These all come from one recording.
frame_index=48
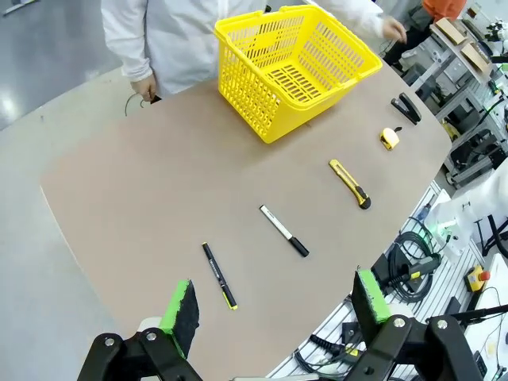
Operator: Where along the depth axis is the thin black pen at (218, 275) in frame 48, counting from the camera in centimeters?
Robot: About 50.3 centimeters from the camera.
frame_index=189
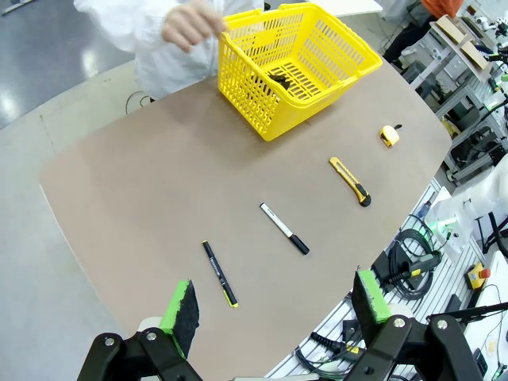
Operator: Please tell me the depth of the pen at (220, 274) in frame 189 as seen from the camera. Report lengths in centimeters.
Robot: I'd say 50.3 centimeters.
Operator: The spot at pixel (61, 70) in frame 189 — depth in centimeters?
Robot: The depth is 154.1 centimeters.
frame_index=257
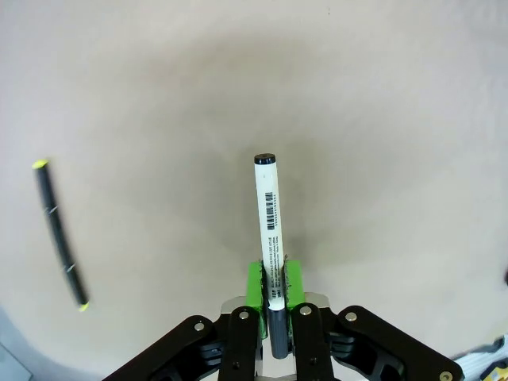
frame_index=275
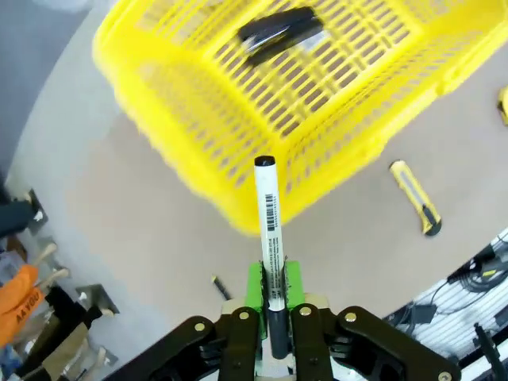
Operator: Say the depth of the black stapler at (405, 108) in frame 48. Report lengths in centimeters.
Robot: The camera is 87.6 centimeters from the black stapler at (405, 108) in frame 48.
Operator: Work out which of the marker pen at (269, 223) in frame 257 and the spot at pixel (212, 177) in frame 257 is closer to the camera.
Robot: The marker pen at (269, 223) in frame 257 is closer to the camera.
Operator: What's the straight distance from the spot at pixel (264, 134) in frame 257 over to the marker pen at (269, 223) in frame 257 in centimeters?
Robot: Around 4.6 centimeters.
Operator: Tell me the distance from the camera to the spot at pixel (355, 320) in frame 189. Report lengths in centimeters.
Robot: I'd say 67.9 centimeters.
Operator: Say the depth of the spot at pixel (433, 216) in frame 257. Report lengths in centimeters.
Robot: Depth: 15.7 centimeters.
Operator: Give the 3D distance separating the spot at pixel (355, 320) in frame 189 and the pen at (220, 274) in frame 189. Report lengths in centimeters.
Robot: Around 41.9 centimeters.
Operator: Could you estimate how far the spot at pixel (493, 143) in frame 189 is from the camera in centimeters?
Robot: Roughly 185.5 centimeters from the viewpoint.
